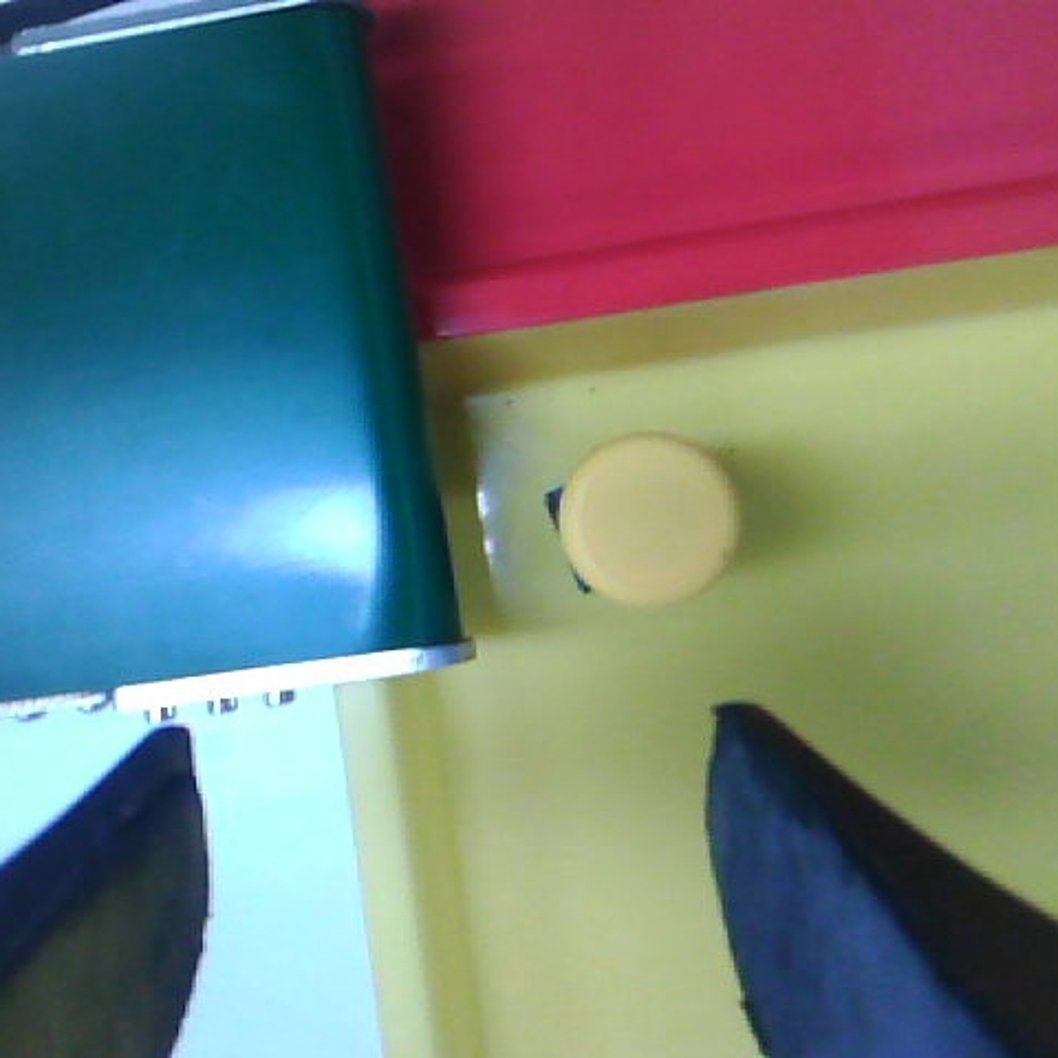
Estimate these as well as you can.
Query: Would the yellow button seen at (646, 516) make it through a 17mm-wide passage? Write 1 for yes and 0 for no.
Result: 0
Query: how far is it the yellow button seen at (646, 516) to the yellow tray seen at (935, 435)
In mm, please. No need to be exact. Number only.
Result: 116
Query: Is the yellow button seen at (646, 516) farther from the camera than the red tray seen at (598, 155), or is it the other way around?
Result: red tray
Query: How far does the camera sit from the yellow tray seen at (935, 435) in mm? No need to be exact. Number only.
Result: 298
